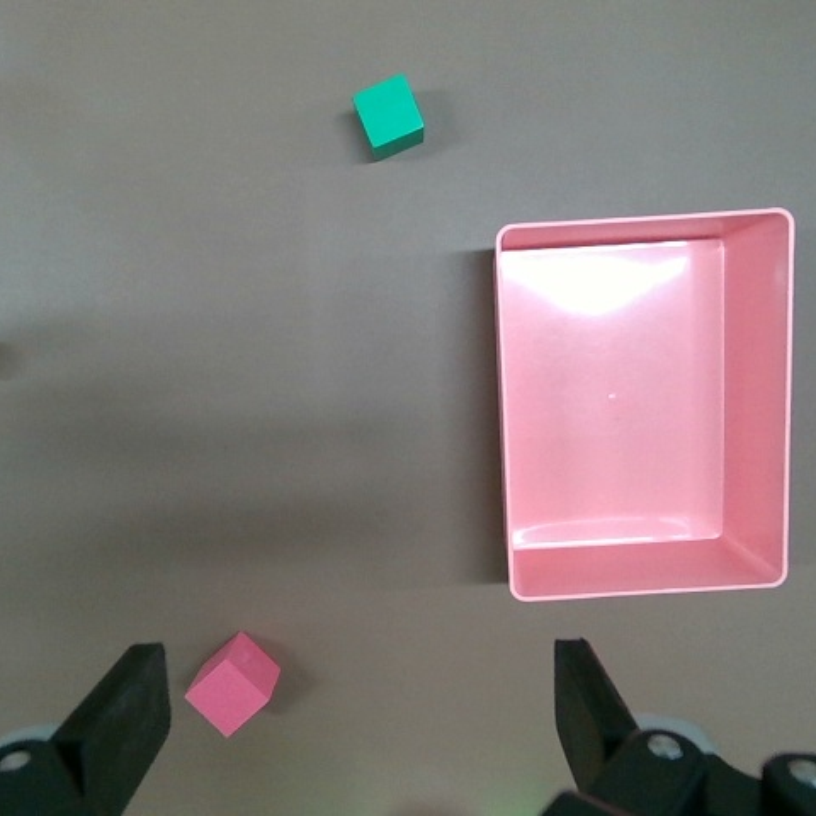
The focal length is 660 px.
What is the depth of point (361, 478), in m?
0.664
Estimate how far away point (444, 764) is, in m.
0.709
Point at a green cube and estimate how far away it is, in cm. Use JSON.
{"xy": [388, 111], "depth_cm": 56.8}
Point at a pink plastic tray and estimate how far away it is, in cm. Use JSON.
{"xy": [645, 330], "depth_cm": 63.8}
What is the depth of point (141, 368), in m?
0.651
